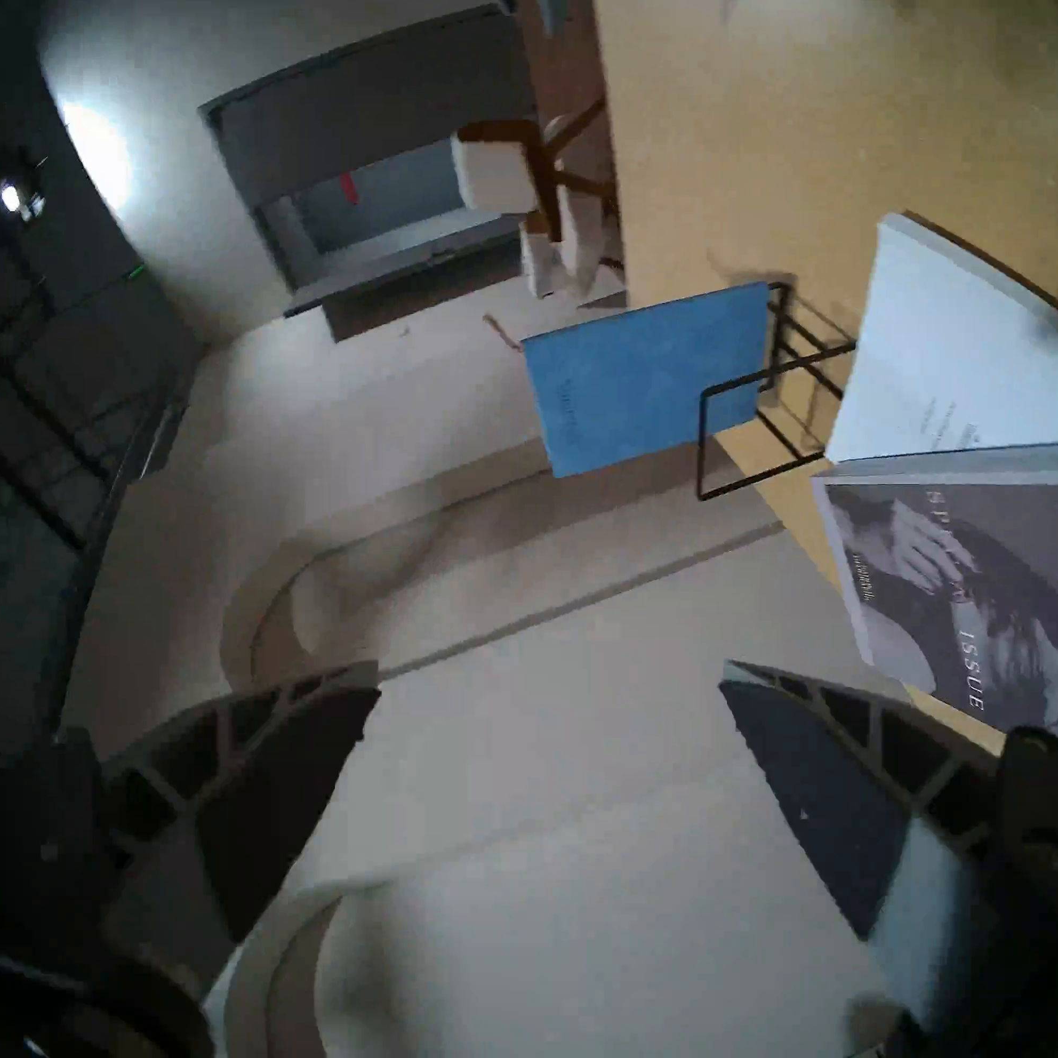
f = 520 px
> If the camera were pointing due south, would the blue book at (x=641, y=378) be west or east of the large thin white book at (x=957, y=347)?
east
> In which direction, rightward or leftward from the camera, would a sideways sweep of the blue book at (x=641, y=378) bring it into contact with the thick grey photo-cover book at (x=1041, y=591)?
rightward
